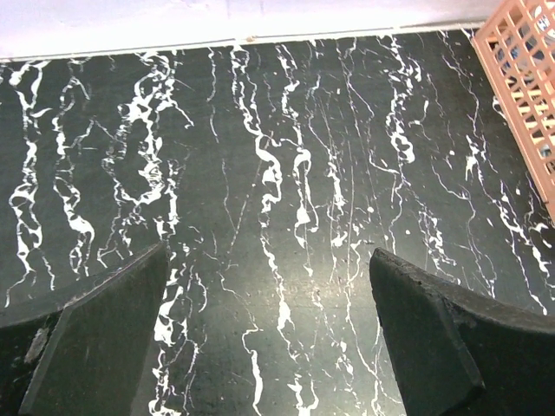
Q: Where along the depth axis is the surface at column 264, row 381, counting from the camera? I need it in millimetres.
A: 330 millimeters
Q: Where along the depth axis is the surface at column 243, row 117, counting from the camera? I need it in millimetres.
A: 423 millimeters
Q: Where along the depth axis is the surface at column 209, row 372, counting from the camera? I need it in millimetres.
A: 330 millimeters
Q: Where along the depth axis is the surface at column 78, row 61, counting from the camera? I need it in millimetres.
A: 437 millimeters
Q: Where along the depth axis is the surface at column 355, row 131, counting from the camera? I need it in millimetres.
A: 425 millimeters
